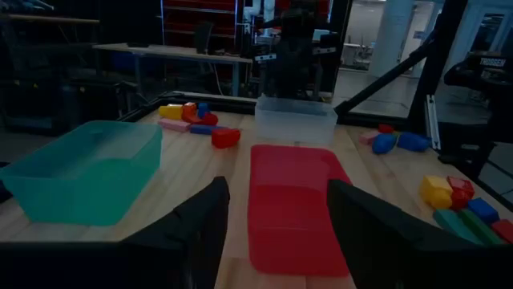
Is the small blue block seen at (x=482, y=209) farther from the gripper's fingertips than 20 cm, taking the shortest straight path?
[A] No
[B] Yes
Answer: [B]
Is the small blue block seen at (x=482, y=209) on the right-hand or left-hand side of the red block seen at (x=225, y=136) in this picture?
[A] right
[B] left
Answer: [A]
Where is the red block seen at (x=225, y=136) vertically in the frame compared to the small blue block seen at (x=482, y=209), up or down?
[A] up
[B] down
Answer: [A]
Destination is the red block seen at (x=225, y=136). Moving the small blue block seen at (x=482, y=209) there: closer to the camera or farther from the camera?
[A] closer
[B] farther
Answer: [B]
